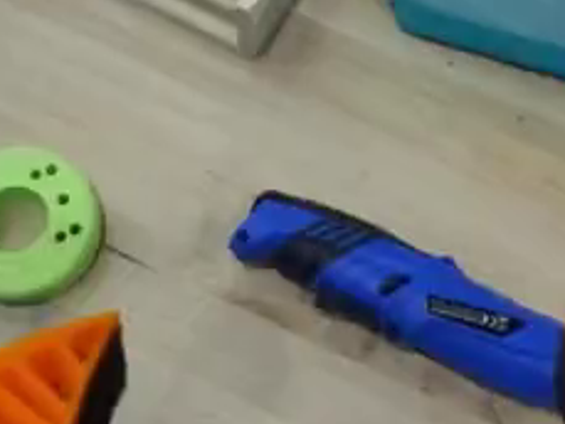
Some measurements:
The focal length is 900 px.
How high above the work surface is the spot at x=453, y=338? Its height is 5.6 centimetres.
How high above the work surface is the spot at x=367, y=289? It's 4.7 centimetres up.
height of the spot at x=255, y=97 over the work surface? Its height is 0.0 centimetres.
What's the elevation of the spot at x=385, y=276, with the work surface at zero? Its height is 5.2 centimetres.
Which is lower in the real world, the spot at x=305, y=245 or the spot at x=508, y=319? The spot at x=305, y=245 is lower.
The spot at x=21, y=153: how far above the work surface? It's 1.9 centimetres up.
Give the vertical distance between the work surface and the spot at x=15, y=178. It's 2.0 centimetres up.
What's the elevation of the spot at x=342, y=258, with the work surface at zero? Its height is 4.5 centimetres.
